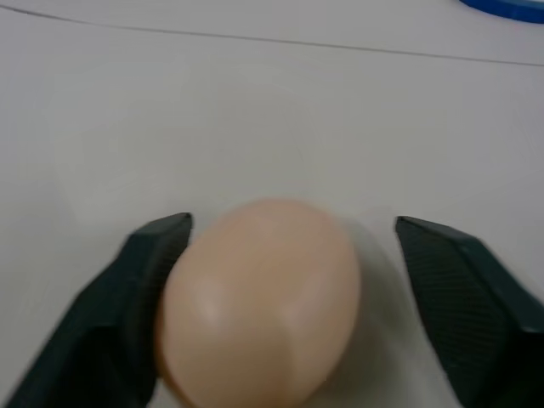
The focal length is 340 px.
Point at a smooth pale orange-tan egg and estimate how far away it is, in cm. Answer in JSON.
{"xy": [257, 314], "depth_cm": 6.4}
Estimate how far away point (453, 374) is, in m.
0.07
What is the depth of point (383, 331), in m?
0.09
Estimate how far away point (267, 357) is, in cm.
6.3
